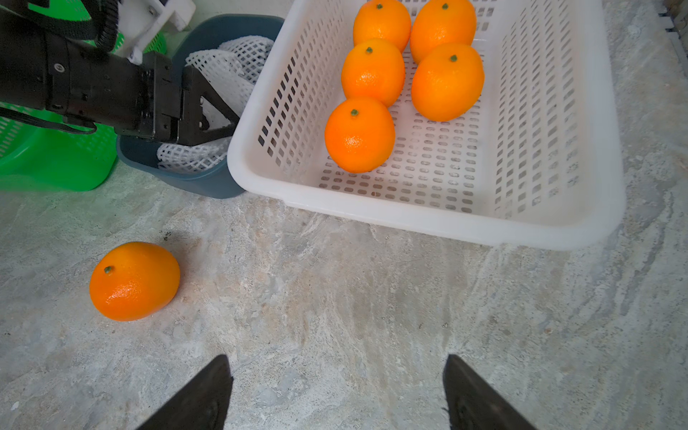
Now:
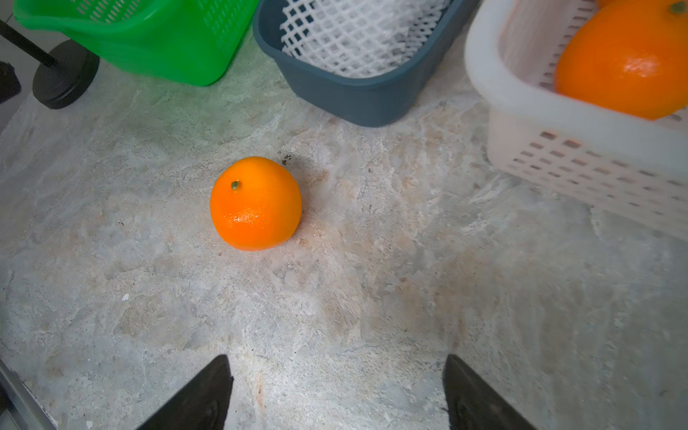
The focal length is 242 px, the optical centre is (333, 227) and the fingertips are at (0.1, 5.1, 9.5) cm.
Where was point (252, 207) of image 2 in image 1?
[124, 283]
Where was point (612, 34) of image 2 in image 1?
[335, 128]
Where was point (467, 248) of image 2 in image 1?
[303, 268]
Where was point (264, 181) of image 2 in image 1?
[133, 260]
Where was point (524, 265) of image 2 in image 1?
[338, 269]
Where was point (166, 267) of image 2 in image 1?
[60, 360]
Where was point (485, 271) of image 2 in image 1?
[315, 281]
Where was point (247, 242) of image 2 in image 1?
[128, 313]
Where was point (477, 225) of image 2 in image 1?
[307, 250]
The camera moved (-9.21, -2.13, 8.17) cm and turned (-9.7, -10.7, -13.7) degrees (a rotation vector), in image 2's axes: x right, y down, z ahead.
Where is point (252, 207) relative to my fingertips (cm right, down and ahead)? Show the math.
In image 1: (124, 283)
Lens distortion: small
With the camera's turn undone = (124, 283) rotated by (9.7, 10.7, 13.7) degrees = (192, 198)
Shift in x = 192 - 252 = -60 px
Pixels from centre = 192 - 333 = -141 px
Depth = (focal length * move right - pixels from centre * move ahead) / shift = (242 * (-9.21) - (-141) * 8.17) / (-60) = (-2228.82 - (-1151.97)) / (-60) = -1076.85 / (-60) = 17.9 cm
Right of the camera = (x - centre x) * depth / focal length = (252 - 333) * 17.9 / 242 = -6.0 cm
Down from the camera = (y - centre y) * depth / focal length = (207 - 227) * 17.9 / 242 = -1.5 cm
From the fingertips = (right, down, depth) - fingertips = (-6.0, -1.5, 17.9) - (0.1, 5.1, 9.5) = (-6.1, -6.6, 8.4) cm
Would the fingertips close on that exact spot? no
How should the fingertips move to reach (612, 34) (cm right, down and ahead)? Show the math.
In image 1: (335, 128)
Lens distortion: small
With the camera's turn undone = (335, 128) rotated by (9.7, 10.7, 13.7) degrees = (415, 82)
Shift in x = 415 - 612 = -197 px
Pixels from centre = 415 - 333 = 82 px
Depth = (focal length * move right - pixels from centre * move ahead) / shift = (242 * (-9.21) - 82 * 8.17) / (-197) = (-2228.82 - 669.94) / (-197) = -2898.76 / (-197) = 14.7 cm
Right of the camera ~ 16.9 cm
Down from the camera ~ -10.9 cm
From the fingertips = (right, down, depth) - fingertips = (16.9, -10.9, 14.7) - (0.1, 5.1, 9.5) = (16.8, -16.0, 5.2) cm
Would the fingertips close on that exact spot? no
